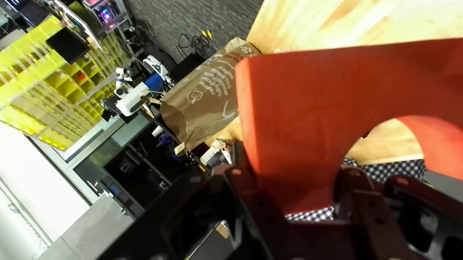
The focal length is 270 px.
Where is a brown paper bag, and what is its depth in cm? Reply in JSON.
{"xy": [198, 104], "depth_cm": 79.6}
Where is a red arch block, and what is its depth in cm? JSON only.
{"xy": [319, 95], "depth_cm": 11.5}
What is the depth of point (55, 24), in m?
4.250
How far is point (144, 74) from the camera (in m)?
5.331
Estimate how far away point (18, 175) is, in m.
5.290
